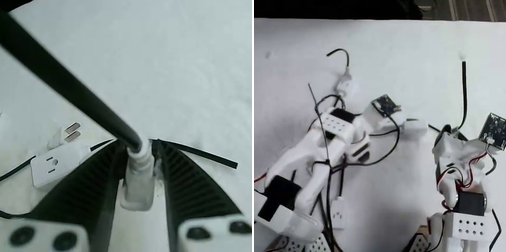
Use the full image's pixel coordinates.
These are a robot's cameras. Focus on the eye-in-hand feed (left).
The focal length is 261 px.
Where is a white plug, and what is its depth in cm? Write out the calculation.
Location: (138, 180)
Endpoints: (126, 173), (155, 177)
Size in pixels = √((155 - 126)² + (177 - 173)²) = 29 px
Actual size ≈ 1.4 cm
Depth = focal length · actual size / size in pixels = 261 · 1.4 / 29 = 12.6 cm
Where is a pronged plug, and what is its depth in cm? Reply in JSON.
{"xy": [68, 131], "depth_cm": 24.7}
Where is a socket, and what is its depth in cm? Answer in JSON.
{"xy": [52, 167], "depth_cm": 22.3}
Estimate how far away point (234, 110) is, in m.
0.223
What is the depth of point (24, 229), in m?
0.073
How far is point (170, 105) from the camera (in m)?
0.242
